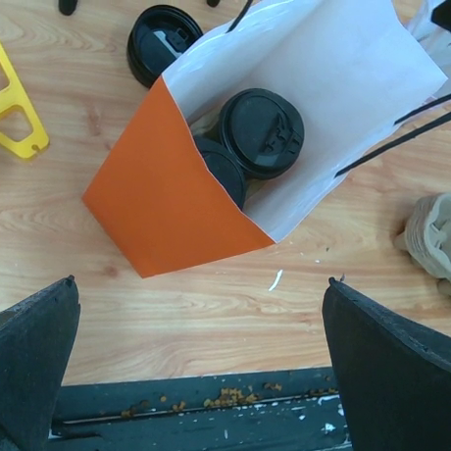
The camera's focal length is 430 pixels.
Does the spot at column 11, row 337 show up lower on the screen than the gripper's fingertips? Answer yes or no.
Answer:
yes
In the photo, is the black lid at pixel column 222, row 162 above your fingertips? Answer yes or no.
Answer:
yes
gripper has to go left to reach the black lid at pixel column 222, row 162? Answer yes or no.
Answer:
no
